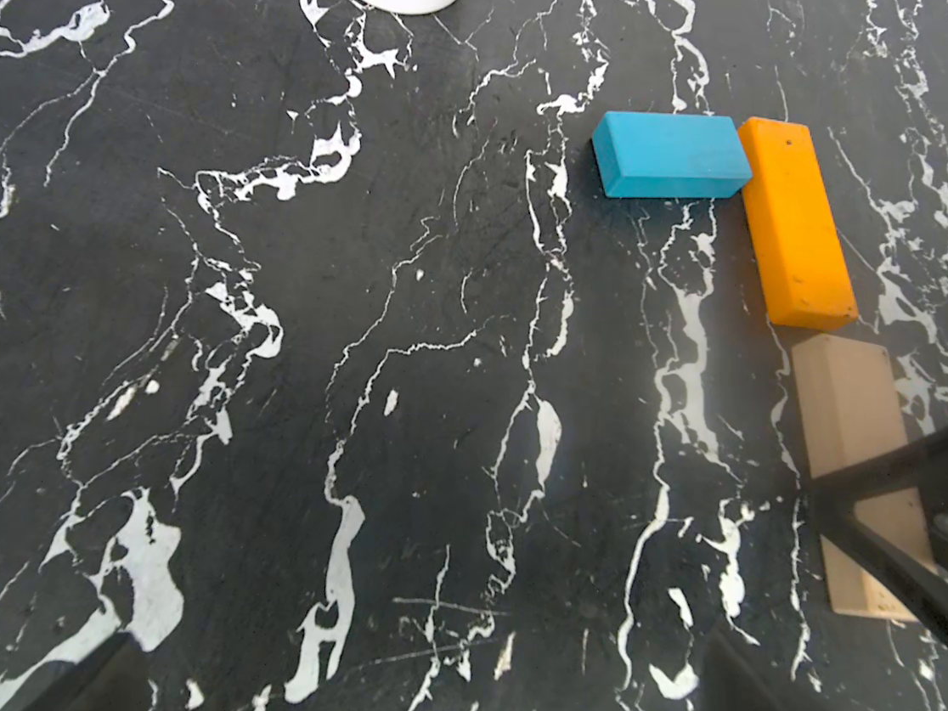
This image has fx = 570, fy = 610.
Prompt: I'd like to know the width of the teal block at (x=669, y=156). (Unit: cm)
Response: Roughly 3.3cm.

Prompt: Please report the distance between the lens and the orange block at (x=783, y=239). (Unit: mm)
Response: Depth: 227mm.

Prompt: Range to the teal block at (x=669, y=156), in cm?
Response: I'd say 23.0cm.

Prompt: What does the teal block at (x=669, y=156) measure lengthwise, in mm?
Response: It comes to about 64mm.

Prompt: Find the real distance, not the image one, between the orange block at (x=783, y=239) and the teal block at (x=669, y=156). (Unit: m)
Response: Approximately 0.054m.

